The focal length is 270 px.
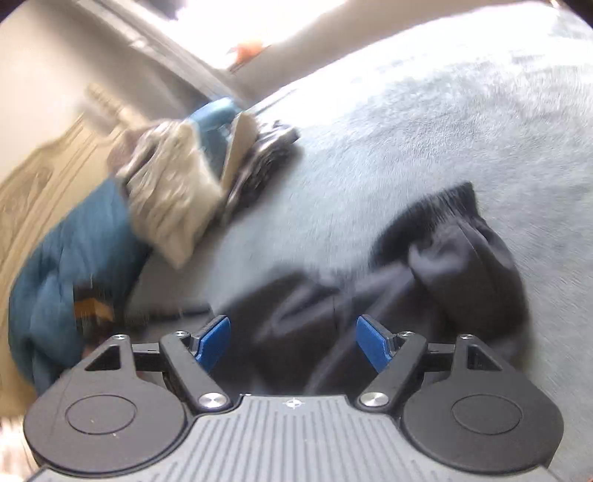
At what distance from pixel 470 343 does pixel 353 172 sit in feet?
0.91

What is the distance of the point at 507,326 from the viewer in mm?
120

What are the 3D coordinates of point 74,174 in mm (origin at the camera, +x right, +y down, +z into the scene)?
(-1102, -404, 1014)

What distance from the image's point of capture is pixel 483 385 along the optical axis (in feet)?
0.17

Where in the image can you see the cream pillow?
(167, 200)

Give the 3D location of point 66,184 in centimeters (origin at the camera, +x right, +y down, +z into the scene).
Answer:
(-112.7, -35.2, 98.0)

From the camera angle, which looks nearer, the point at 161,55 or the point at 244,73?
the point at 161,55

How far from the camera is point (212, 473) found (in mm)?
34

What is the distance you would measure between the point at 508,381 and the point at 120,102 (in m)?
1.78

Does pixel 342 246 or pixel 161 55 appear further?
pixel 161 55

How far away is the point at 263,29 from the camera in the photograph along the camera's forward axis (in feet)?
4.32

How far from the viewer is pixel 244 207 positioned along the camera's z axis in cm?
45.7

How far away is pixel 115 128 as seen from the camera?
46.29 inches

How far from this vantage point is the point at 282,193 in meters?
0.40

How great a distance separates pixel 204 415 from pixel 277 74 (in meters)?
1.74

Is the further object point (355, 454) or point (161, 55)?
point (161, 55)

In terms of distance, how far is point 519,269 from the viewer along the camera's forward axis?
0.15 metres

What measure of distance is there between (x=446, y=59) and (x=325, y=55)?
3.889 ft
